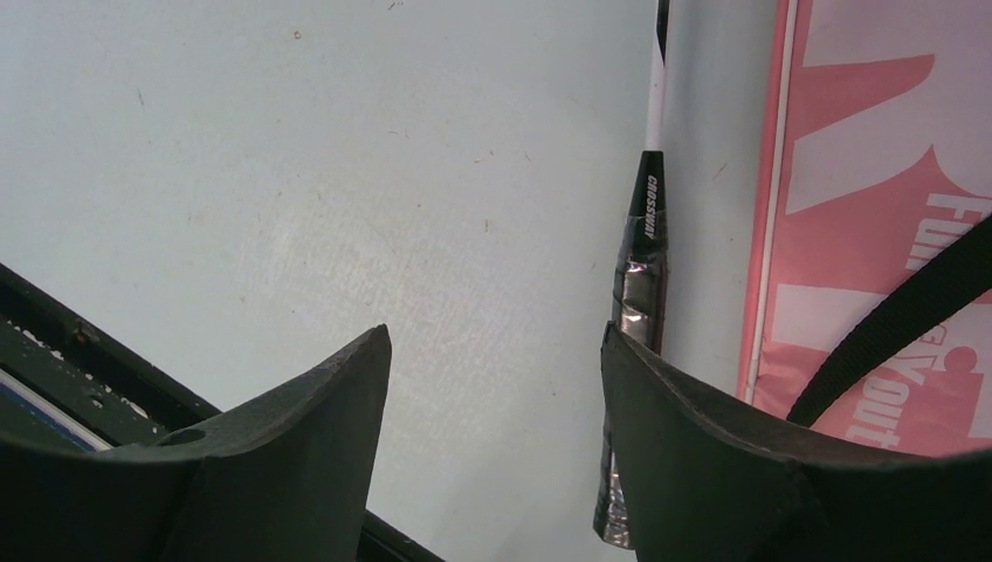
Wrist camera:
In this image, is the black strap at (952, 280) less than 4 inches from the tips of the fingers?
no
